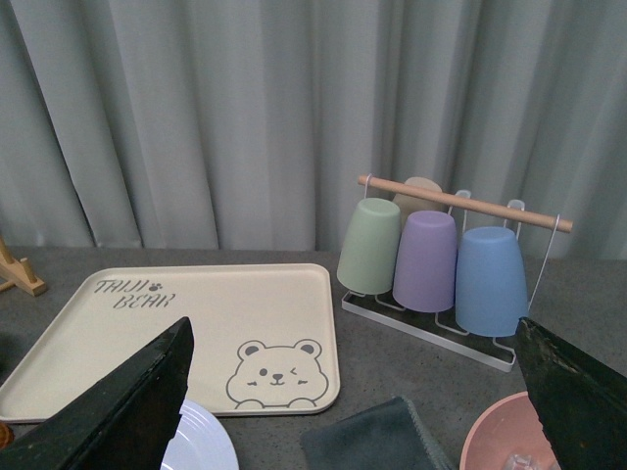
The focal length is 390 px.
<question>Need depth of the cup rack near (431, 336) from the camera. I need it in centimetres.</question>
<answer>50 cm</answer>
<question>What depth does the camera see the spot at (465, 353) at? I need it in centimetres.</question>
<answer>49 cm</answer>
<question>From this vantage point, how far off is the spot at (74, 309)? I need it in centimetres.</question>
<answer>57 cm</answer>
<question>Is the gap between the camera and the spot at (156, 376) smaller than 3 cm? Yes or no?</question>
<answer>no</answer>
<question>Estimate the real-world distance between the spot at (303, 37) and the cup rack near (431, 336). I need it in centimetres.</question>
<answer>44 cm</answer>
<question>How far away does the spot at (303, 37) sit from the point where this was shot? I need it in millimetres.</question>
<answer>539 mm</answer>
